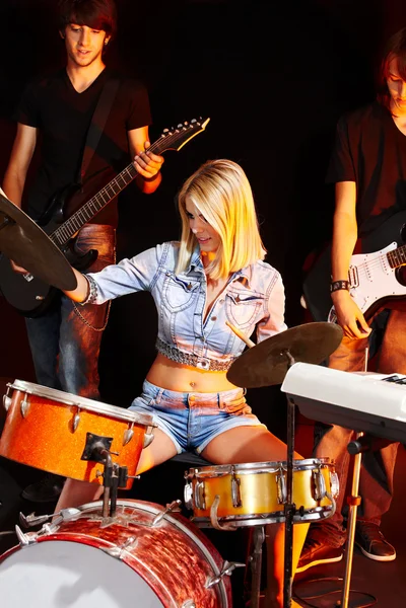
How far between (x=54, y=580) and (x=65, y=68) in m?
2.51

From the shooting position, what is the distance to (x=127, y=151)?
3.70 meters

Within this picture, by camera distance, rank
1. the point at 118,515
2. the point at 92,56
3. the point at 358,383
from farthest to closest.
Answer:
the point at 92,56 → the point at 118,515 → the point at 358,383

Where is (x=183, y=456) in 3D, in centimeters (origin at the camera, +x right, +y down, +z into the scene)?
(-8, 59, 303)

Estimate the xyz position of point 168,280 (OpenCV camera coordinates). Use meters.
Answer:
(-0.14, -0.10, 3.19)

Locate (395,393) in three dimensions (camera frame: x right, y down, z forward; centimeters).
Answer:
(43, 20, 175)

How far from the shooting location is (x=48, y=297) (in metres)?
3.72

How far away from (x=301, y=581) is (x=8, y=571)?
1496 millimetres

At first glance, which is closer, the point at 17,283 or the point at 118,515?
the point at 118,515

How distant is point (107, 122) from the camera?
12.2 feet

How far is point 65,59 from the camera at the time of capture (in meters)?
3.77

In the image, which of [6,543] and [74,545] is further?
[6,543]

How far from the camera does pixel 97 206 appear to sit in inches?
143

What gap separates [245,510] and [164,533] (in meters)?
0.26

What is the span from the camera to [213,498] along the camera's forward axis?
2498 mm

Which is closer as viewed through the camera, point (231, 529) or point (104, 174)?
point (231, 529)

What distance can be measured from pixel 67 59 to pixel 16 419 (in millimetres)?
1953

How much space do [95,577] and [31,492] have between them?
181cm

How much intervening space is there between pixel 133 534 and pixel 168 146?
1934mm

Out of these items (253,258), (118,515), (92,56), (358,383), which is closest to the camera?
(358,383)

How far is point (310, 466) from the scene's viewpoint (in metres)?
2.48

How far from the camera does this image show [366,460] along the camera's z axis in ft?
12.1

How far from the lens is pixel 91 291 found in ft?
10.3
